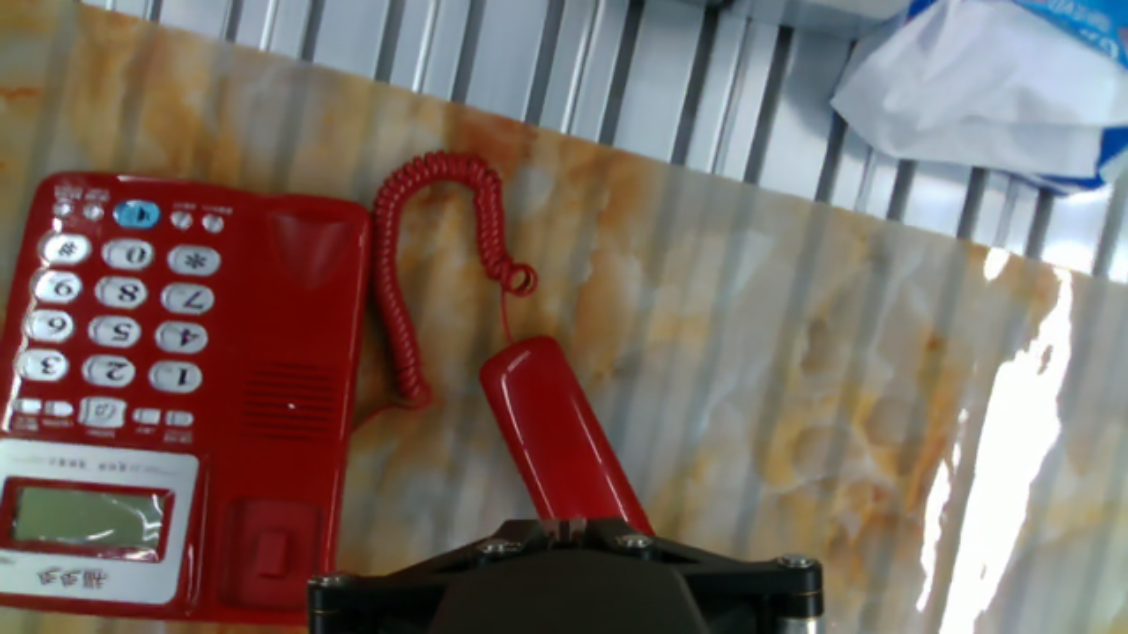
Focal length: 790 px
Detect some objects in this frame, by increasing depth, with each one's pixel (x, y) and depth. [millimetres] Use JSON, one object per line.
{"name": "red desk telephone", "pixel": [177, 377], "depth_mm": 372}
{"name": "white tissue pack", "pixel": [1037, 90], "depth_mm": 374}

